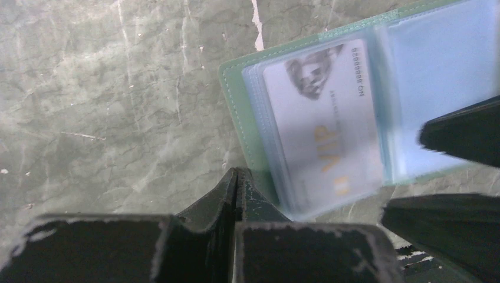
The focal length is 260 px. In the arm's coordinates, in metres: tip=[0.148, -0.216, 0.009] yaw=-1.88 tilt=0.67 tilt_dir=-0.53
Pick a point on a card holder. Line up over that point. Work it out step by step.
Card holder: at (429, 40)
Going straight down, the gripper lands at: (237, 170)
Error right in the picture ~ 0.101 m
Error up in the picture ~ 0.075 m
Picture right, in the arm's axes = (cos(yaw), sin(yaw)) = (cos(-1.88), sin(-1.88)) = (-0.304, -0.953)
Picture up, in the arm's axes = (-sin(yaw), cos(yaw)) = (0.953, -0.304)
Move = error right * picture right + error up * picture up = 0.101 * (-0.304, -0.953) + 0.075 * (0.953, -0.304) = (0.041, -0.119) m
New position = tip + move = (0.148, -0.216) + (0.041, -0.119) = (0.189, -0.335) m
Distance to move = sqrt(0.041**2 + (-0.119)**2) = 0.126 m
Lined up already (within 0.02 m)? 0.126 >= 0.02, so no
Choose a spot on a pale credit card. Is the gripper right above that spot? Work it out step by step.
Pale credit card: at (318, 88)
Going straight down, the gripper lands at: (237, 170)
Error right in the picture ~ 0.039 m
Error up in the picture ~ 0.049 m
Picture right, in the arm's axes = (cos(yaw), sin(yaw)) = (cos(-1.88), sin(-1.88)) = (-0.304, -0.953)
Picture up, in the arm's axes = (-sin(yaw), cos(yaw)) = (0.953, -0.304)
Move = error right * picture right + error up * picture up = 0.039 * (-0.304, -0.953) + 0.049 * (0.953, -0.304) = (0.035, -0.052) m
New position = tip + move = (0.148, -0.216) + (0.035, -0.052) = (0.183, -0.268) m
Distance to move = sqrt(0.035**2 + (-0.052)**2) = 0.063 m
Lined up (within 0.02 m)? 0.063 >= 0.02, so no
